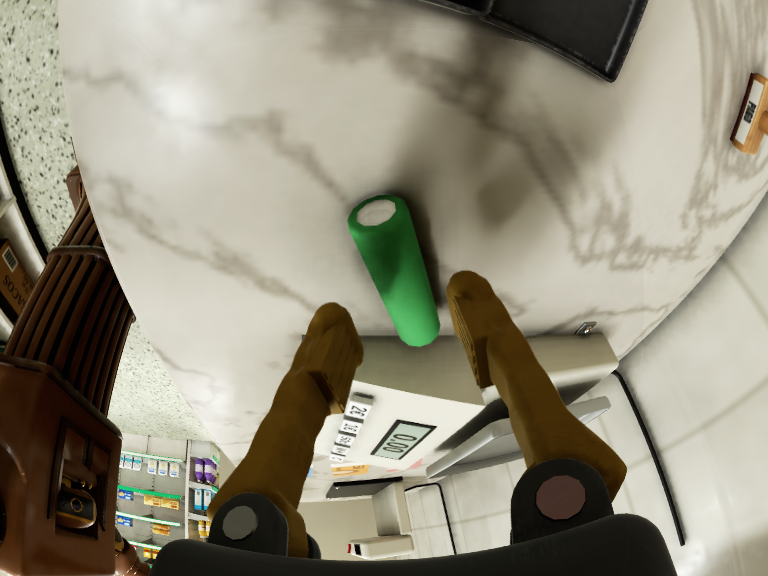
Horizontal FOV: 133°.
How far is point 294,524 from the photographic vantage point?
0.203 feet

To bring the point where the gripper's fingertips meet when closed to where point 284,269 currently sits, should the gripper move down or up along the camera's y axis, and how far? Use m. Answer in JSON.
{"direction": "up", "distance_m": 0.023}

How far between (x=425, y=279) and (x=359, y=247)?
0.041 meters

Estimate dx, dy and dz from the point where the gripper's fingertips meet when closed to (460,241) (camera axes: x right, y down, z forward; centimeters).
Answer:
(3.4, -3.8, 4.0)

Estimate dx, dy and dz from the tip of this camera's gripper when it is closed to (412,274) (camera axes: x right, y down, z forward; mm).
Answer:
(5, -19, 17)

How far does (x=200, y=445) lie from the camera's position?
9.677ft

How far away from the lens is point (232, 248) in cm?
15.4

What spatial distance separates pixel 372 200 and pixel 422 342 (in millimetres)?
93

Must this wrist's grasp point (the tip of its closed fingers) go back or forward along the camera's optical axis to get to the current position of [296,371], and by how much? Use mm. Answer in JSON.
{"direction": "back", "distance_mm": 28}

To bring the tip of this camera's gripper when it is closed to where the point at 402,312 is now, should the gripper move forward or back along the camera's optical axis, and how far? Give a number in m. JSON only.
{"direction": "forward", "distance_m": 0.036}

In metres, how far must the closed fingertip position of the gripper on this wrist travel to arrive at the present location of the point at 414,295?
0.028

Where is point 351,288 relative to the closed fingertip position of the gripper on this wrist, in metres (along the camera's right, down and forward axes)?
(-0.026, -0.013, 0.055)

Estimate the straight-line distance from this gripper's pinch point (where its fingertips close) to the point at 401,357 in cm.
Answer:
9.4

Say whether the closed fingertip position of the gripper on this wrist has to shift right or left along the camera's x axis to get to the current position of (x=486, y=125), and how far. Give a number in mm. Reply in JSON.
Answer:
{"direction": "right", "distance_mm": 36}

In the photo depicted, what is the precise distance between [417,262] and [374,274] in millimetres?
20

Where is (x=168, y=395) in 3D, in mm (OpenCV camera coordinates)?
(-1691, 843, 2127)

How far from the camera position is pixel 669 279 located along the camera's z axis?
0.823 ft

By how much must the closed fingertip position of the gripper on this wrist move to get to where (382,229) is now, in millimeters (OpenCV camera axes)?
(-8, -36, -6)

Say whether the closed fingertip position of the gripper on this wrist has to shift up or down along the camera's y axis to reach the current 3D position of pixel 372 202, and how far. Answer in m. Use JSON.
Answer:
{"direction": "up", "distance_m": 0.050}

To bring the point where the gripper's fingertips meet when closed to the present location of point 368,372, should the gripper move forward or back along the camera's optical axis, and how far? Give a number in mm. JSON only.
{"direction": "forward", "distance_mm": 73}
